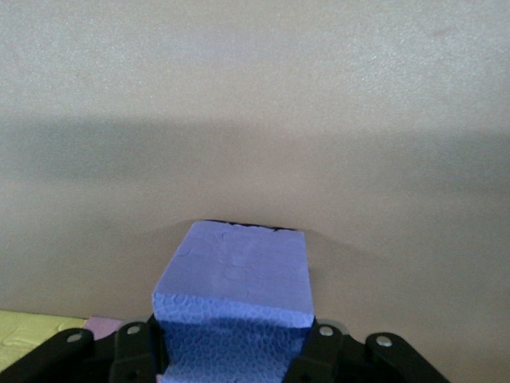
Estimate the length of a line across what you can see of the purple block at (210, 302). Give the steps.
Physical span: about 6.0 cm
Edge pixels: (153, 302), (311, 302)
Span in the image = 311 - 153 = 158 px
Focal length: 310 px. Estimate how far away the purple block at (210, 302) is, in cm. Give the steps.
Distance from the camera = focal length * physical span / span in the image = 310 * 6.0 / 158 = 11.8 cm
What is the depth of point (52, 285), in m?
0.18
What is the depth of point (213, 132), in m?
0.15
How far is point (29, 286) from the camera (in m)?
0.19
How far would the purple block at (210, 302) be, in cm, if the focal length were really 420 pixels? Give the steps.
Distance from the camera = focal length * physical span / span in the image = 420 * 6.0 / 158 = 15.9 cm
